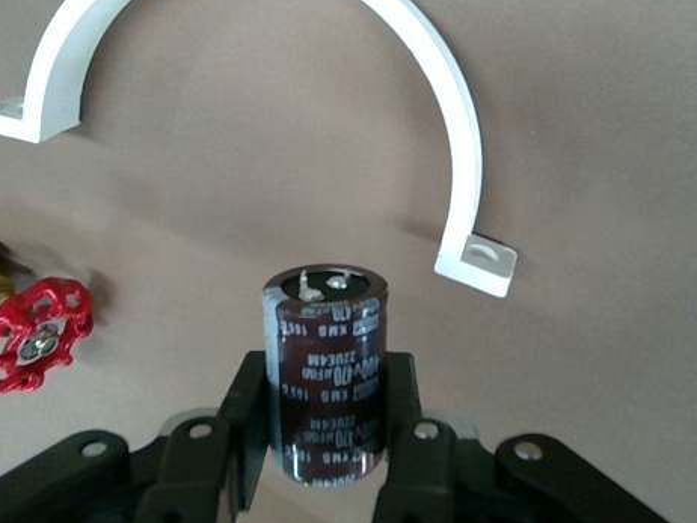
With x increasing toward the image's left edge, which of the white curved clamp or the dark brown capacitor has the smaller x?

the white curved clamp

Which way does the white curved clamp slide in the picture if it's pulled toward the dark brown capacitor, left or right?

left

